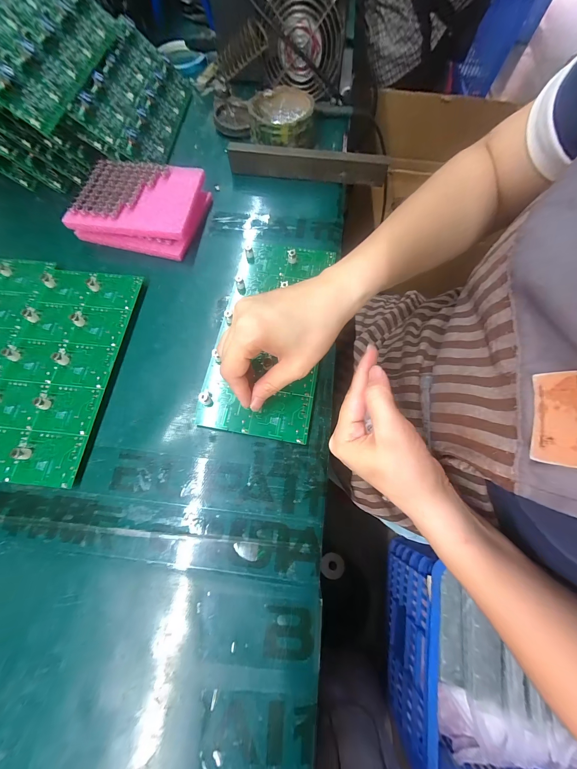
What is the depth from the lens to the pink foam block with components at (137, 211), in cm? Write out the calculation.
Edges: (78, 193), (204, 220)
Actual size across the line of sight: about 16.0 cm
Apparent size = sqrt((204 - 78)^2 + (220 - 193)^2) = 129 px
Focal length: about 270 px
Depth = focal length * actual size / apparent size = 270 * 16.0 / 129 = 33.5 cm
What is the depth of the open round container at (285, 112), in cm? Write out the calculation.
Edges: (248, 112), (314, 112)
Actual size across the line of sight: about 9.2 cm
Apparent size = 314 - 248 = 66 px
Depth = focal length * actual size / apparent size = 270 * 9.2 / 66 = 37.6 cm
